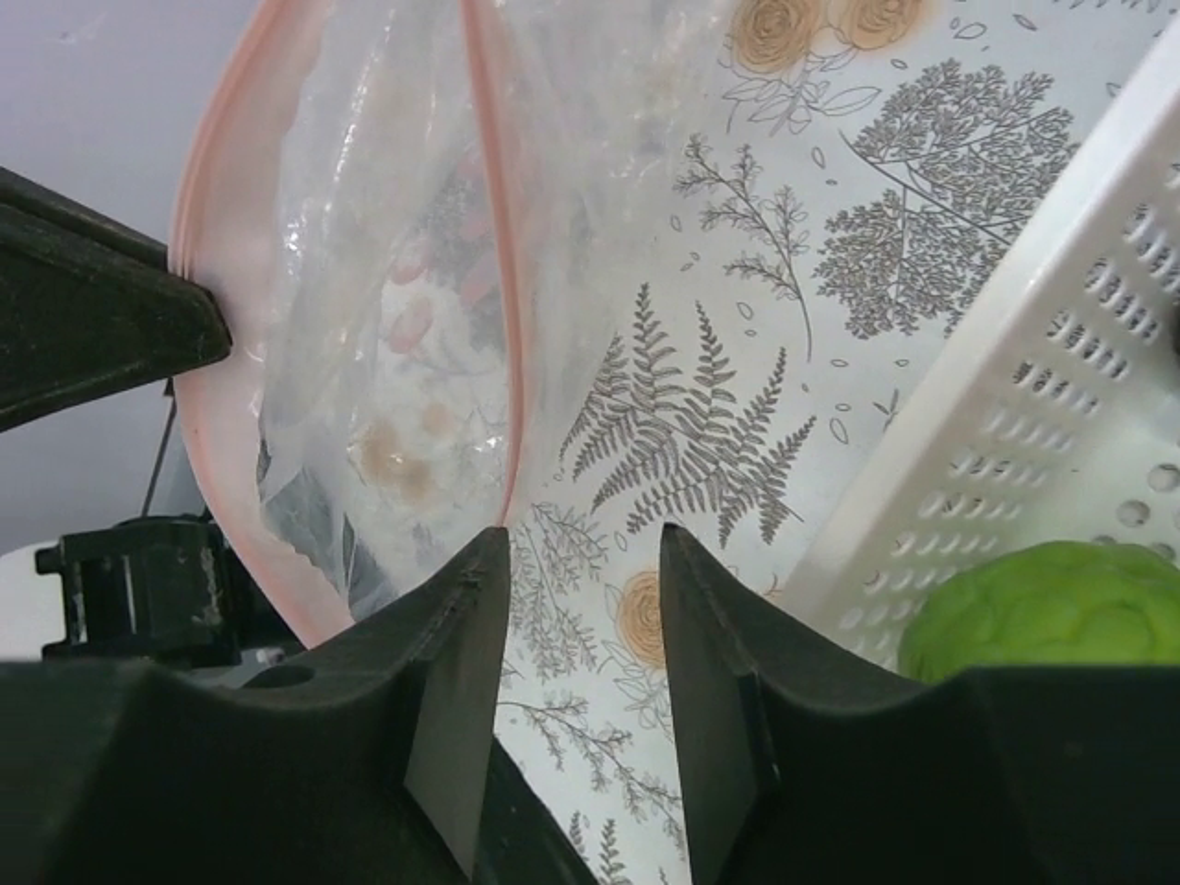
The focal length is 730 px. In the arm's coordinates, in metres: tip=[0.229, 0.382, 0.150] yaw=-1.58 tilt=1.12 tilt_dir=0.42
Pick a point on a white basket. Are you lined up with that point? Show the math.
White basket: at (1035, 437)
Where the gripper would land, going straight down: (842, 532)
Error right in the picture ≈ 0.067 m
Error up in the picture ≈ 0.025 m
Picture right, in the arm's axes = (cos(yaw), sin(yaw)) = (cos(-1.58), sin(-1.58)) = (-0.009, -1.000)
Picture up, in the arm's axes = (-sin(yaw), cos(yaw)) = (1.000, -0.009)
Move = error right × picture right + error up × picture up = 0.067 × (-0.009, -1.000) + 0.025 × (1.000, -0.009) = (0.024, -0.067) m
Target = tip + move = (0.229, 0.382) + (0.024, -0.067) = (0.253, 0.315) m
Length of the move = √(0.024² + (-0.067)²) = 0.071 m
Lined up (within 0.02 m)? 0.071 ≥ 0.02, so no
